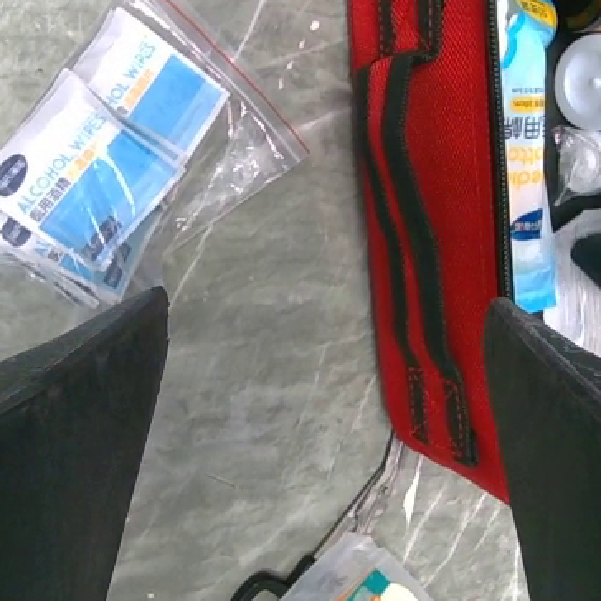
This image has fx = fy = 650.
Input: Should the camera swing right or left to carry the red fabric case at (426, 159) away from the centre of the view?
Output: left
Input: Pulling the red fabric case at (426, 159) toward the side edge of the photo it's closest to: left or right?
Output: right
